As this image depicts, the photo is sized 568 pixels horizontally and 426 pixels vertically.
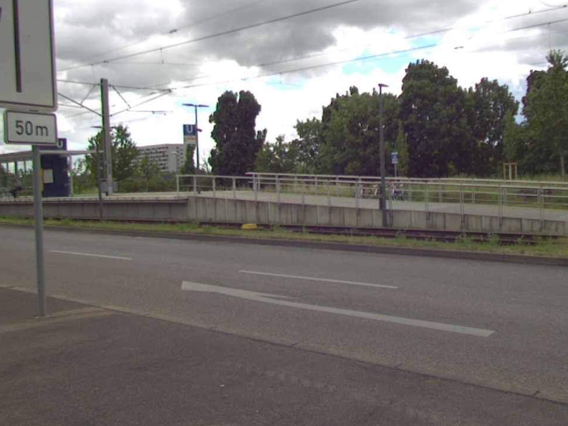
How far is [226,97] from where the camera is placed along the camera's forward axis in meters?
60.0

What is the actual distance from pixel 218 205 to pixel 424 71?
29059mm

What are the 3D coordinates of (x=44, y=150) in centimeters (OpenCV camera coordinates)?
(-1491, -378, 3731)

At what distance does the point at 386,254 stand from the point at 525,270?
3030 mm

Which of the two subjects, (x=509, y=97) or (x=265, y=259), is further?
(x=509, y=97)

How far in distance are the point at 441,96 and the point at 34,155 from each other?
95.4ft

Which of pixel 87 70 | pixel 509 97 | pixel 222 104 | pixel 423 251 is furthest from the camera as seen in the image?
pixel 222 104

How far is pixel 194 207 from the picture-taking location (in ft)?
85.0

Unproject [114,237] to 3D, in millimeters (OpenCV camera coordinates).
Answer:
(-4811, 669, 17089)

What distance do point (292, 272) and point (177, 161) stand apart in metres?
37.3

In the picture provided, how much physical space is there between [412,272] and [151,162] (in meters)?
46.1

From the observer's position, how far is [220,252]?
1273 cm

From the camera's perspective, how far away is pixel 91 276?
384 inches

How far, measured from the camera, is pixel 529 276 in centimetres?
868

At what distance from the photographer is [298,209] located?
22.2 m

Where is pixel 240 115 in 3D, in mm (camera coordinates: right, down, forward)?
(-4255, -9516, 59000)

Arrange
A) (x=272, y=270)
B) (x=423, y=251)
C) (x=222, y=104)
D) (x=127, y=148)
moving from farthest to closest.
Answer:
(x=222, y=104) → (x=127, y=148) → (x=423, y=251) → (x=272, y=270)

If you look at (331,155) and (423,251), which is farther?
(331,155)

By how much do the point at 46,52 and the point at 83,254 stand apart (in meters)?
7.25

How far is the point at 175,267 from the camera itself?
34.9ft

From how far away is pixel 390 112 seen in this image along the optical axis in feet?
153

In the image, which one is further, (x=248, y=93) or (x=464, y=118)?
(x=248, y=93)

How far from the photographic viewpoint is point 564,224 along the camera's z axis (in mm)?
16103
